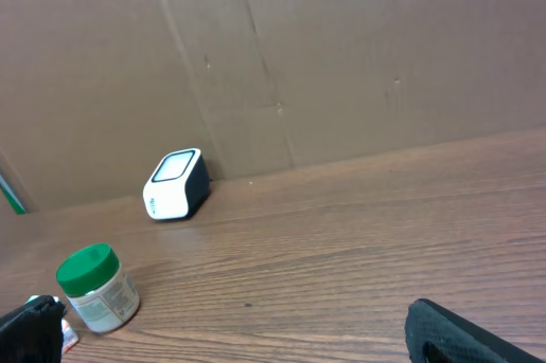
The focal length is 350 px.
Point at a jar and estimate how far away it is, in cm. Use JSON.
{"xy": [93, 279], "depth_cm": 36.7}
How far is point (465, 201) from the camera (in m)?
0.399
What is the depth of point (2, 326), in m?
0.070
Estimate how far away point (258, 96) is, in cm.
60.8
